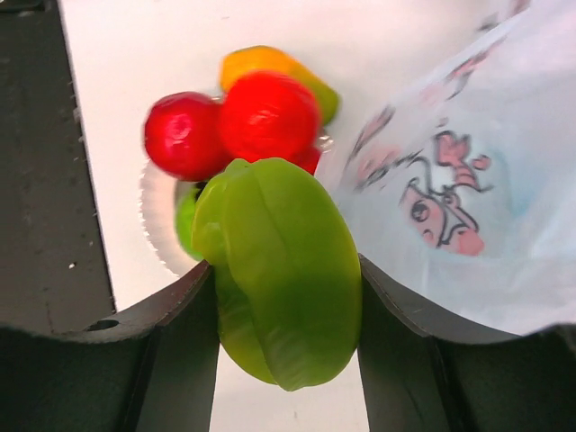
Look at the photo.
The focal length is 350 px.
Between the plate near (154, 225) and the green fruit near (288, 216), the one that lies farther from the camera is the plate.
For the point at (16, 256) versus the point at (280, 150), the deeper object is the point at (16, 256).
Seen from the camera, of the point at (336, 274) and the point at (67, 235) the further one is the point at (67, 235).
